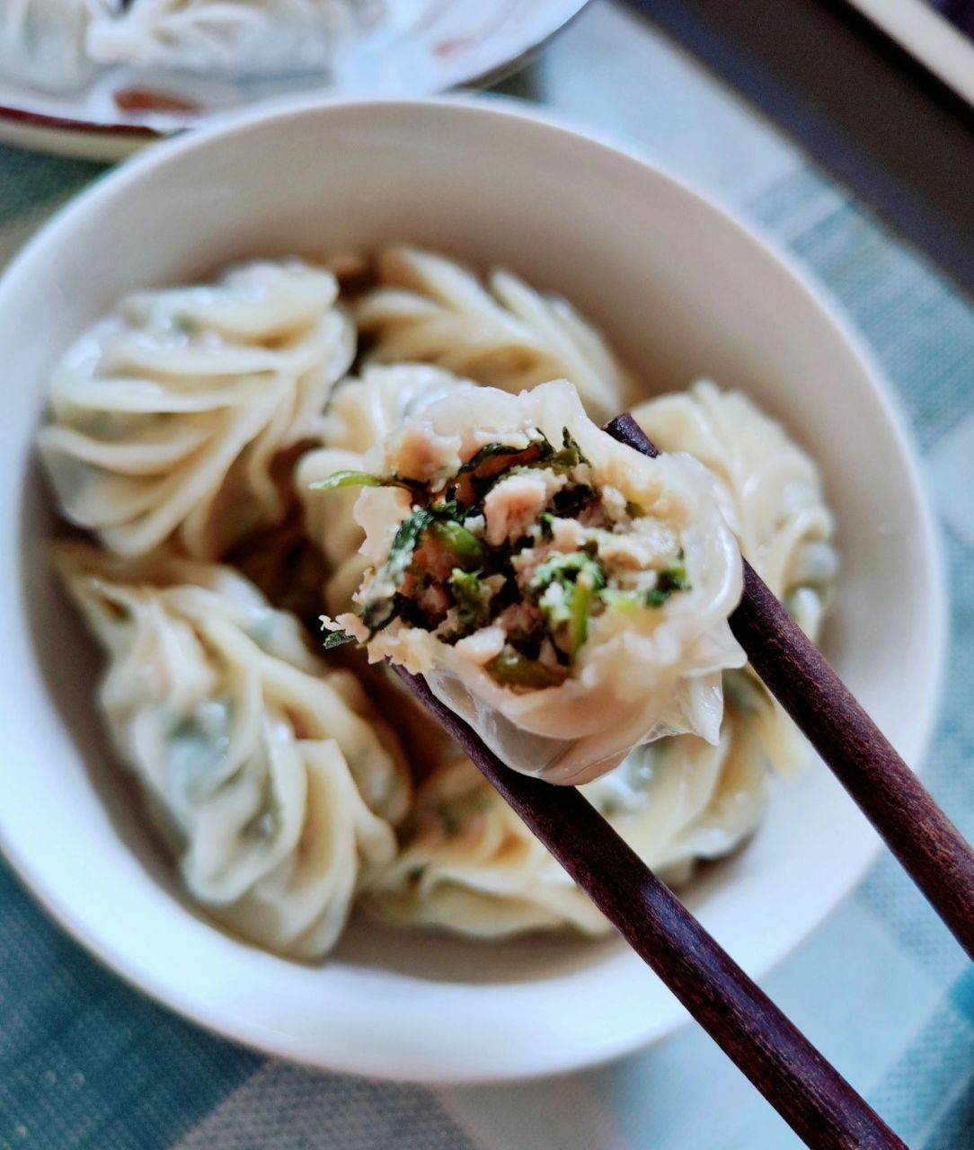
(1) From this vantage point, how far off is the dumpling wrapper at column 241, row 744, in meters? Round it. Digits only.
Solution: 0.23
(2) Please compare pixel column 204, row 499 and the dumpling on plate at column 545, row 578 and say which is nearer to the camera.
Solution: dumpling on plate at column 545, row 578
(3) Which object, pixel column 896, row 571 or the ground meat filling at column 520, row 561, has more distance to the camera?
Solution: pixel column 896, row 571
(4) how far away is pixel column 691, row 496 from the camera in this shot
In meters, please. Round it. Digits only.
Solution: 0.17
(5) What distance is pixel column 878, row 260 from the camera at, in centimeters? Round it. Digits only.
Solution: 32
